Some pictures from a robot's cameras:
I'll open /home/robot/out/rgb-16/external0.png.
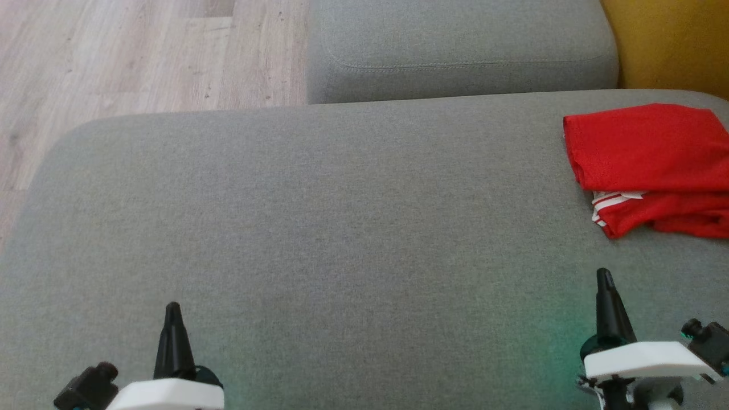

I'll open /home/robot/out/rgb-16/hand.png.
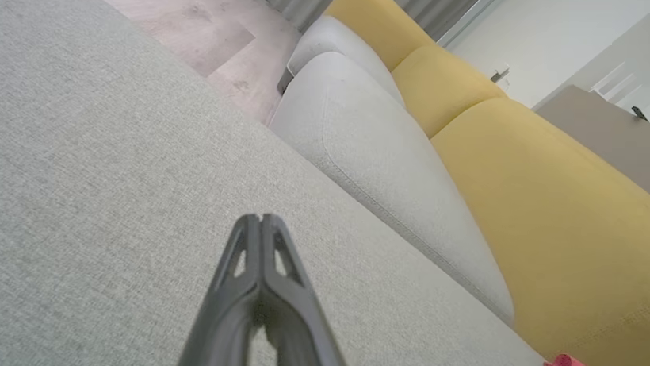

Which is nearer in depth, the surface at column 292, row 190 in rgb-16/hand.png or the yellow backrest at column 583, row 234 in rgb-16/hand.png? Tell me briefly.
The surface at column 292, row 190 in rgb-16/hand.png is nearer the lens.
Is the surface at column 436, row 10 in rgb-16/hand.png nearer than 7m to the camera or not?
yep
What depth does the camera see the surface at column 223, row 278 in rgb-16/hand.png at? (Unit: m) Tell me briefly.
Its depth is about 0.08m.
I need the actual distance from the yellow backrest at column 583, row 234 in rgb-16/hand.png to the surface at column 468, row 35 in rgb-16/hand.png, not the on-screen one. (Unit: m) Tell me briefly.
Roughly 2.52m.
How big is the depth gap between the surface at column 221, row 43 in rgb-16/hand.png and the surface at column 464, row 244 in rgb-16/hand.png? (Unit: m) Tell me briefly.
My estimate is 0.93m.
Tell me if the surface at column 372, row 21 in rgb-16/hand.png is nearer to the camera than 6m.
yep
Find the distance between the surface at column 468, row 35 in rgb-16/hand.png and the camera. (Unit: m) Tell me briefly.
3.07m or so.
